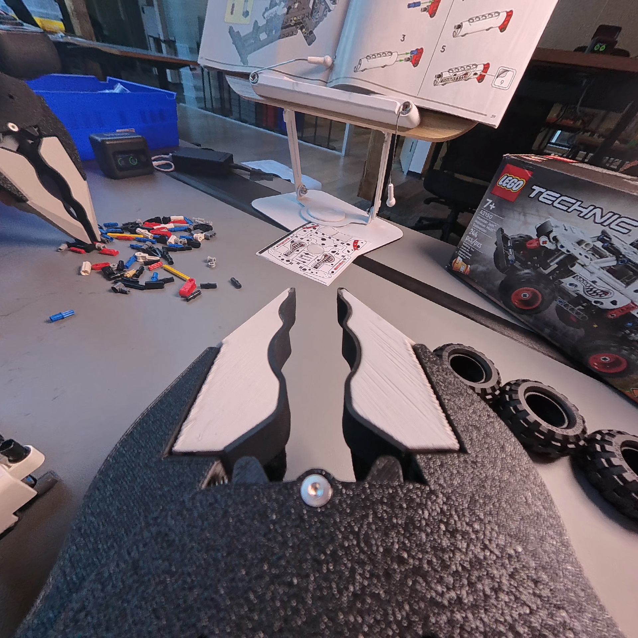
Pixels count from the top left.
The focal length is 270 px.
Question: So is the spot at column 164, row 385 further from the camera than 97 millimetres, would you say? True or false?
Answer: True.

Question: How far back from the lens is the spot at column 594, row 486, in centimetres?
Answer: 17.9 centimetres.

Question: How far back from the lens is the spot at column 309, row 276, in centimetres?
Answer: 32.0 centimetres.

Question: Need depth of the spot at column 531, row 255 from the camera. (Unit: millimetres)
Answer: 278 millimetres.

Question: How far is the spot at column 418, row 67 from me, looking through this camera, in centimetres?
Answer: 26.5 centimetres.

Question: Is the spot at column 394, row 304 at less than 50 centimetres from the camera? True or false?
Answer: True.

